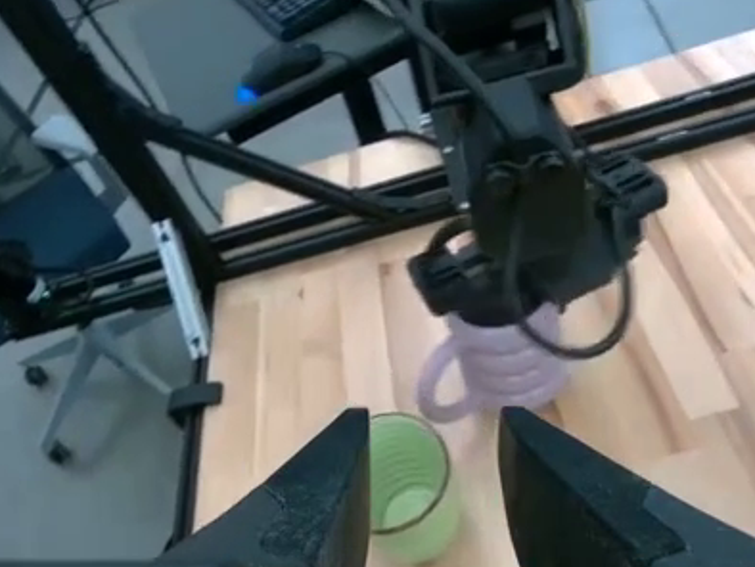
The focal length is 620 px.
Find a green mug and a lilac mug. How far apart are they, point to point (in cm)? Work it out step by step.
Green mug: pixel (401, 537), depth ≈ 39.6 cm
Lilac mug: pixel (512, 370), depth ≈ 45.9 cm
Gap in the image plane ≈ 13.2 cm
Depth gap = 45.9 − 39.6 = 6.3 cm
Total distance = √(gap in the image plane² + depth gap²) = √(13.2² + 6.3²) = 14.6 cm
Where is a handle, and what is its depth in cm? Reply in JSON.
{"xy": [449, 414], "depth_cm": 52.4}
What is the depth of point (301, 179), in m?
0.66
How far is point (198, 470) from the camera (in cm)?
58.7
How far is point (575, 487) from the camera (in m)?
0.07
